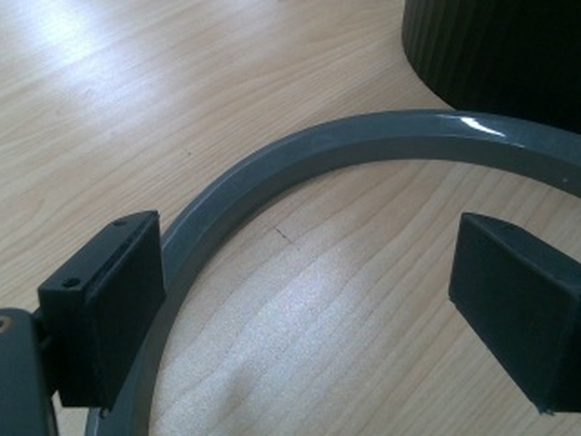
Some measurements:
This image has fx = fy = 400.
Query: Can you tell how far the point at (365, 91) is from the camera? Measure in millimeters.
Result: The camera is 238 mm from the point at (365, 91).
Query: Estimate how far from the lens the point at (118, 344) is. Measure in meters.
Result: Maybe 0.075 m.
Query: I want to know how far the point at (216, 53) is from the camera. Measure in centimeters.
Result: 26.5 cm, roughly.
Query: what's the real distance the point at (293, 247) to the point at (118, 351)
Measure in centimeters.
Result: Roughly 11.0 cm in a straight line.
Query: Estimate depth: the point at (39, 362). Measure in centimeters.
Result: The point at (39, 362) sits about 5.6 cm away.
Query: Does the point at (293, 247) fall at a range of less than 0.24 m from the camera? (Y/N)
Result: Y
